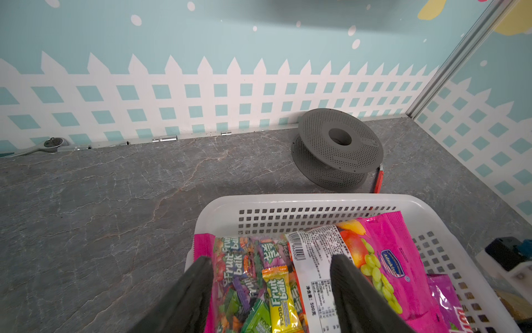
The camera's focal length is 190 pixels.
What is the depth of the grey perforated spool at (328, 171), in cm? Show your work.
Actual size ≈ 17.1 cm
Edges: (291, 150), (357, 187)
Size in the image = sqrt((357 - 291)^2 + (187 - 150)^2) = 76 px
Depth = focal length * actual size / size in the image = 190 * 17.1 / 76 = 42.8 cm
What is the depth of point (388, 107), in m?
0.680
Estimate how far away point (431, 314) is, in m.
0.189
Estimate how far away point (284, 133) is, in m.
0.508
